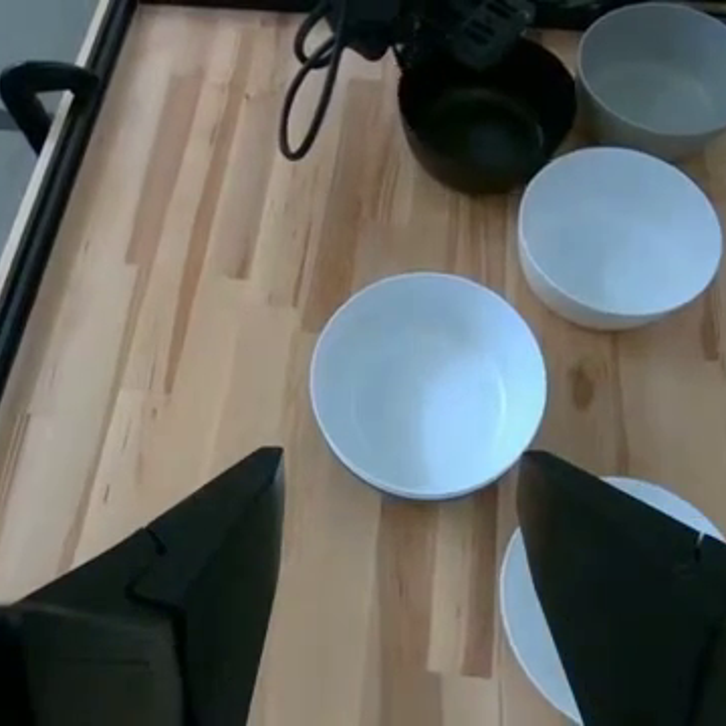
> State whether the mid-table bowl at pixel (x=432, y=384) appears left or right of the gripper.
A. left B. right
B. right
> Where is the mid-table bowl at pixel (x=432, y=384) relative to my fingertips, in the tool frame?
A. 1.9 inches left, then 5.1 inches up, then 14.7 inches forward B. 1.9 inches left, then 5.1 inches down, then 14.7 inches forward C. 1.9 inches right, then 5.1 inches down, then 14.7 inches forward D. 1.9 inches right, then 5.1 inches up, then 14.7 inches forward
C. 1.9 inches right, then 5.1 inches down, then 14.7 inches forward
